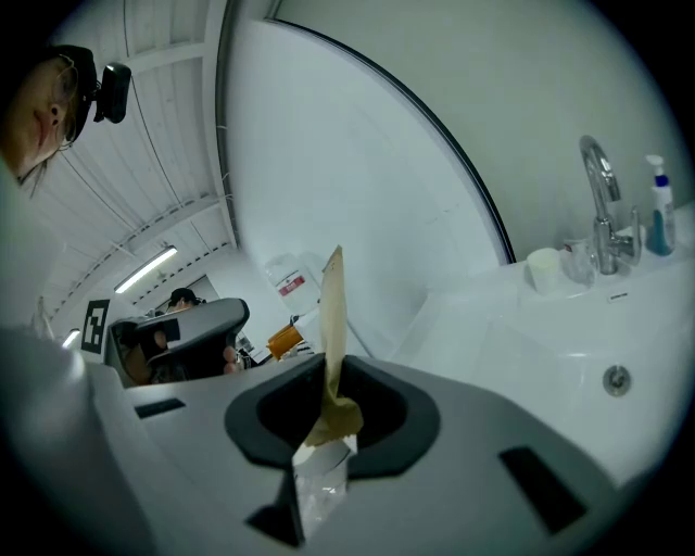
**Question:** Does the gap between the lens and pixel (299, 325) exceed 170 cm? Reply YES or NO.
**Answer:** NO

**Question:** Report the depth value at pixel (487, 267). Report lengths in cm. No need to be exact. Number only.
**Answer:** 36

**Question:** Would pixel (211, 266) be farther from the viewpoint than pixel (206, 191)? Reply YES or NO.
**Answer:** YES

